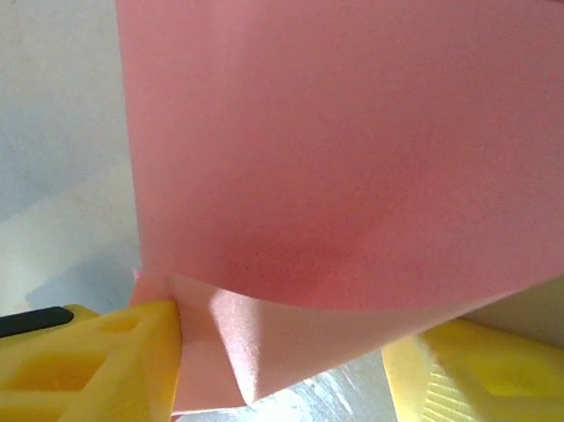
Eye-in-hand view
Query: Tell me the gap between the fingertips and the paper at (x=263, y=343). (in millimeters)
Result: Around 6 mm to the paper at (x=263, y=343).
